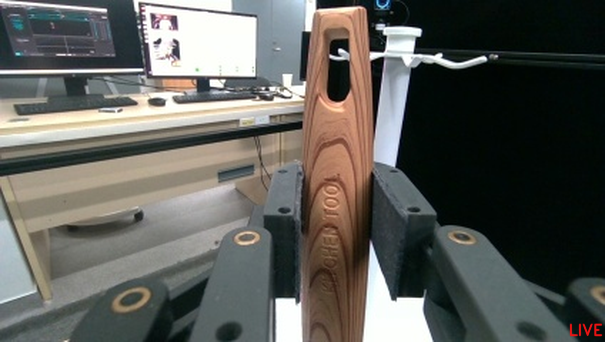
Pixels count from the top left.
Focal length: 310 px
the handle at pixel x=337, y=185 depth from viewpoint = 9 centimetres.
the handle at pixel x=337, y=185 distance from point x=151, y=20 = 184 centimetres.
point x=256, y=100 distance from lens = 177 centimetres.
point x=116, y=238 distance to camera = 181 centimetres.
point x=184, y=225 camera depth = 196 centimetres.
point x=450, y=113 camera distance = 119 centimetres.
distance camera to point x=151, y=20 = 157 centimetres.
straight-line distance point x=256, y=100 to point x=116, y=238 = 116 centimetres.
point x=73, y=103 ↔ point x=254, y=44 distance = 103 centimetres.
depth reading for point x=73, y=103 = 144 centimetres.
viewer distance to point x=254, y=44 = 193 centimetres.
